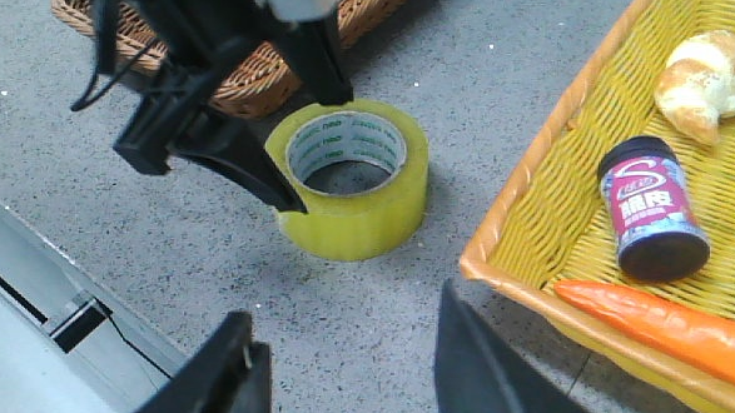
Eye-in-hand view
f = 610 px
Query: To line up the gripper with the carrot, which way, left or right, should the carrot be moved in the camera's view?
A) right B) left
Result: B)
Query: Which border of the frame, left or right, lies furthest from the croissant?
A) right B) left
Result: B)
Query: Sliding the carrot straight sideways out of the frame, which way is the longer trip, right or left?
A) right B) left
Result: B)
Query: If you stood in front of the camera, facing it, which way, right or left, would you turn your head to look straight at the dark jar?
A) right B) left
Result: B)
